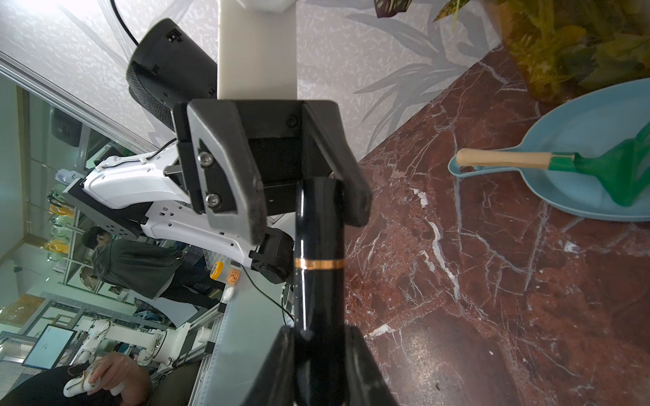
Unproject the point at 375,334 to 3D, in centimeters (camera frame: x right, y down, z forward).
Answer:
(8.6, 17.8, 33.6)

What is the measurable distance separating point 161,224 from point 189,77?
11.32 inches

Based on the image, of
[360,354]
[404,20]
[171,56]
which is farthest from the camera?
[404,20]

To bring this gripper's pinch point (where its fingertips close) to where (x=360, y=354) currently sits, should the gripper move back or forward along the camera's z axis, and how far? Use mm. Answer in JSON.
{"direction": "back", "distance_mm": 20}

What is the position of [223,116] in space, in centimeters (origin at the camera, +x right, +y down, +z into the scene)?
(-4.3, -3.8, 10.5)

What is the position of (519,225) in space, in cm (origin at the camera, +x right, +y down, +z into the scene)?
(23.4, 2.3, 26.4)

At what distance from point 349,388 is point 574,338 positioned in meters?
0.250

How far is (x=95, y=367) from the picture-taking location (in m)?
0.777

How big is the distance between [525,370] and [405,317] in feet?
0.418

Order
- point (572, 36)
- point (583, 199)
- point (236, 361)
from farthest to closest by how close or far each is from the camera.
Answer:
point (236, 361) → point (572, 36) → point (583, 199)

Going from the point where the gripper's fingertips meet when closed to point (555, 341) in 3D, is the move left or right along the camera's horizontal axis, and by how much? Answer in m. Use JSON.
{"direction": "right", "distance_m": 0.210}

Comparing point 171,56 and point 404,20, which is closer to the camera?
point 171,56

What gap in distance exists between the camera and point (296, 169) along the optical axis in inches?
6.09

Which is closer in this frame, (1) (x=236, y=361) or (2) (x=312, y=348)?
(2) (x=312, y=348)

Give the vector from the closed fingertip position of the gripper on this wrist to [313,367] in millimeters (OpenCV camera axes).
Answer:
(-2, 2, -16)

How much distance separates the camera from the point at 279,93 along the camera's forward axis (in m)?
0.147

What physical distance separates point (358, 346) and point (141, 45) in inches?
8.69

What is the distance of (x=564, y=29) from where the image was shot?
264 mm

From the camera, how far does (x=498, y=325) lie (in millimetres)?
236

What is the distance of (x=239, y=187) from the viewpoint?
0.262 feet

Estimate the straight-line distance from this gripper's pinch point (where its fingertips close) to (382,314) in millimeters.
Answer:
284

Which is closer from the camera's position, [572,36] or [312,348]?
[312,348]

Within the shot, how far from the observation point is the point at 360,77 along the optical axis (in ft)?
1.771

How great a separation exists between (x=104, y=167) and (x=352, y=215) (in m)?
0.394

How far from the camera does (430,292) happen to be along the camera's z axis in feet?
0.998

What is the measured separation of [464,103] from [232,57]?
0.443m

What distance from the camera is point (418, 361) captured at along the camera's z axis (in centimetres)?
27.6
